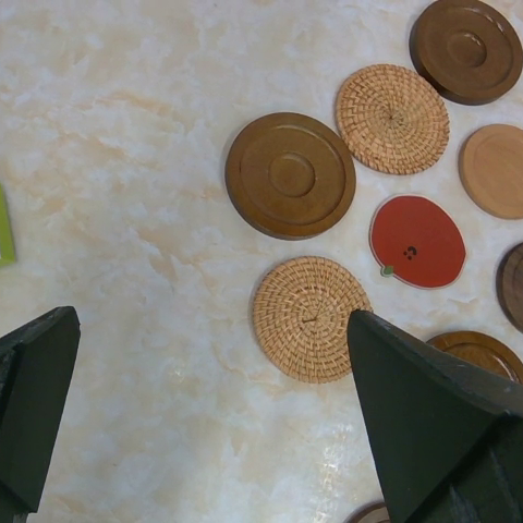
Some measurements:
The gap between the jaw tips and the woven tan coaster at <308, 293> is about 23.8cm.
